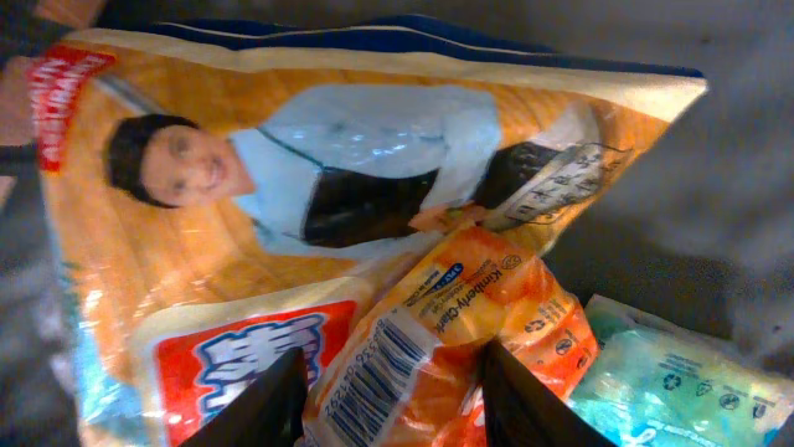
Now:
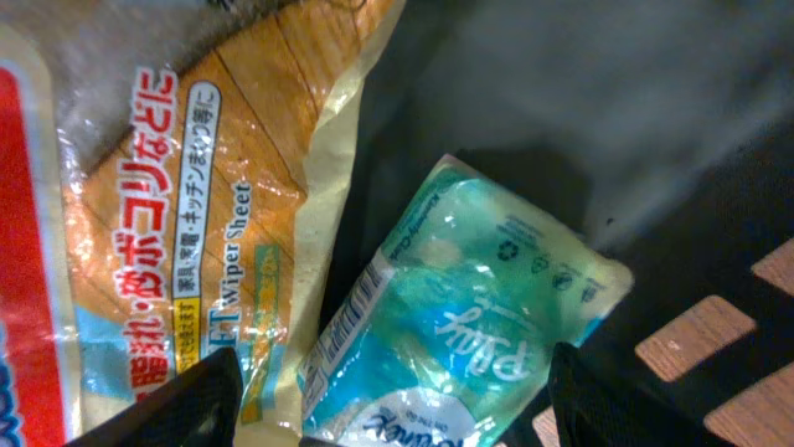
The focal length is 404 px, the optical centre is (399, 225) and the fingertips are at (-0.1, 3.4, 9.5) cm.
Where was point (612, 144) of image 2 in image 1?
[758, 256]
